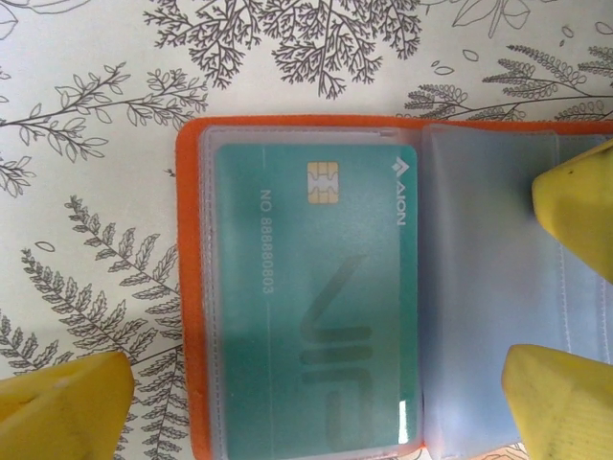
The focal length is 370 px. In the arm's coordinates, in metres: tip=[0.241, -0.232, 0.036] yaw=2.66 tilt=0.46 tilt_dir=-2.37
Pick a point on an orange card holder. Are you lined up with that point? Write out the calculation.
Orange card holder: at (189, 288)
Where the gripper would land: (311, 353)
Error right in the picture ≈ -0.034 m
Error up in the picture ≈ 0.017 m
Picture right, in the arm's axes = (cos(yaw), sin(yaw)) = (cos(2.66), sin(2.66)) = (-0.886, 0.463)
Picture up, in the arm's axes = (-sin(yaw), cos(yaw)) = (-0.463, -0.886)
Move = error right * picture right + error up * picture up = -0.034 * (-0.886, 0.463) + 0.017 * (-0.463, -0.886) = (0.022, -0.031) m
Target = tip + move = (0.241, -0.232) + (0.022, -0.031) = (0.263, -0.263) m
Length of the move = sqrt(0.022^2 + (-0.031)^2) = 0.038 m
Lined up (within 0.02 m)? 0.038 >= 0.02, so no
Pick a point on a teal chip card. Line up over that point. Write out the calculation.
Teal chip card: at (316, 288)
Where the gripper would land: (311, 353)
Error right in the picture ≈ 0.001 m
Error up in the picture ≈ 0.017 m
Picture right, in the arm's axes = (cos(yaw), sin(yaw)) = (cos(2.66), sin(2.66)) = (-0.886, 0.463)
Picture up, in the arm's axes = (-sin(yaw), cos(yaw)) = (-0.463, -0.886)
Move = error right * picture right + error up * picture up = 0.001 * (-0.886, 0.463) + 0.017 * (-0.463, -0.886) = (-0.009, -0.015) m
Target = tip + move = (0.241, -0.232) + (-0.009, -0.015) = (0.232, -0.247) m
Length of the move = sqrt((-0.009)^2 + (-0.015)^2) = 0.017 m
Lined up already (within 0.02 m)? 0.017 < 0.02, so yes
